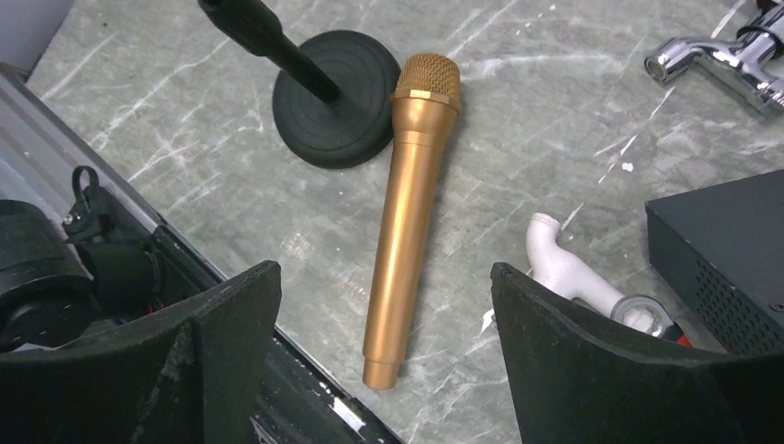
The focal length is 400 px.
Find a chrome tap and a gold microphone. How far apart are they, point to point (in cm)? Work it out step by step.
Chrome tap: pixel (733, 60), depth ~ 24.5 cm
Gold microphone: pixel (425, 97), depth ~ 26.4 cm
Gap across the image ~ 19.0 cm
Depth gap = 26.4 - 24.5 = 1.9 cm
Total distance = sqrt(gap across the image**2 + depth gap**2) = sqrt(19.0**2 + 1.9**2) = 19.1 cm
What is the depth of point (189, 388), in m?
0.086
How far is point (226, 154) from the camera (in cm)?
34.9
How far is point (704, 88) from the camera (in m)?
0.264
